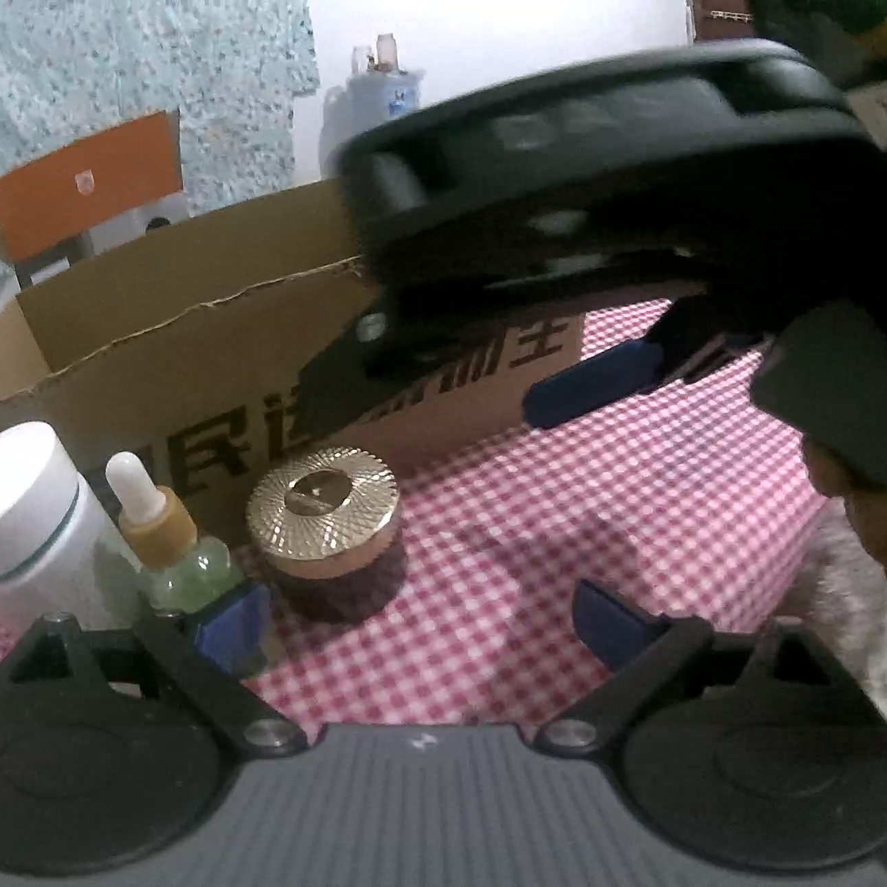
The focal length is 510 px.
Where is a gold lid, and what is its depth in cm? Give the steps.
Position in the image: (320, 516)
Opposite edges: (254, 538), (398, 490)
Size in pixels = √((398 − 254)² + (538 − 490)²) = 152 px
Real size ≈ 5.4 cm
Depth = focal length × real size ÷ size in pixels = 510 × 5.4 ÷ 152 = 18.1 cm
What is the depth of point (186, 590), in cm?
13.5
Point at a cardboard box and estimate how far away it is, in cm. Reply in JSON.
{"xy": [168, 346], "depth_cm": 15.2}
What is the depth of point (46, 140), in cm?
108.1
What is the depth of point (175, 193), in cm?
95.6
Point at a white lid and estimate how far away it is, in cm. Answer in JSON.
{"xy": [5, 500], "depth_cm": 9.8}
